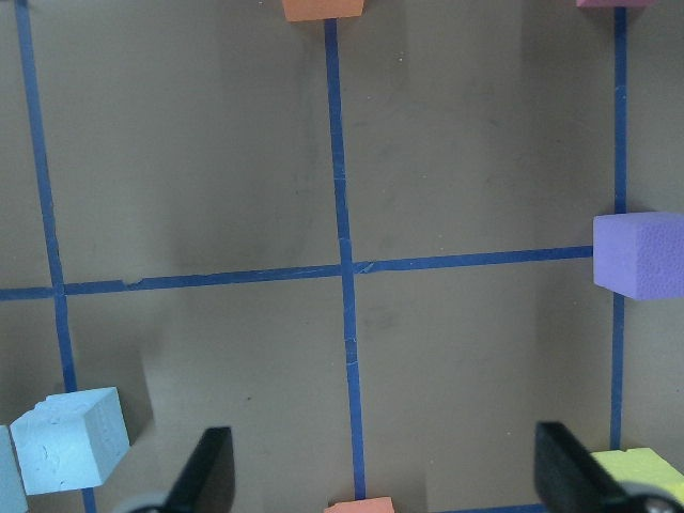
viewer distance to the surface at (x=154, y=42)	40 cm
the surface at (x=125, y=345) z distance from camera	43 cm
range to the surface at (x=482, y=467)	45 cm
